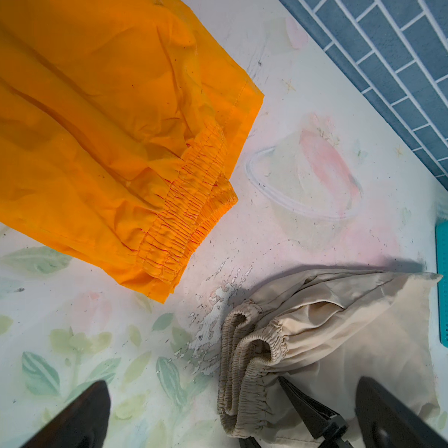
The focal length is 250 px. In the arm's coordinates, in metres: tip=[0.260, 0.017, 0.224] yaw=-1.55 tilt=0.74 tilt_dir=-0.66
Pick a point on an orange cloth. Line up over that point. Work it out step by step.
Orange cloth: pixel (78, 117)
Spot straight below the gripper: (131, 306)
Gap right in the image ≈ -0.058 m
Gap up in the image ≈ 0.165 m
Image right, in the arm's axes = (cos(yaw), sin(yaw)) = (cos(-1.55), sin(-1.55)) = (0.021, -1.000)
Image up, in the arm's axes = (-sin(yaw), cos(yaw)) = (1.000, 0.021)
Move = gap right × image right + gap up × image up = -0.058 × (0.021, -1.000) + 0.165 × (1.000, 0.021) = (0.164, 0.061) m
Target = tip + move = (0.260, 0.017) + (0.164, 0.061) = (0.424, 0.078) m
Distance to move = √(0.164² + 0.061²) = 0.175 m
Already lined up (within 0.02 m)? 0.175 ≥ 0.02, so no
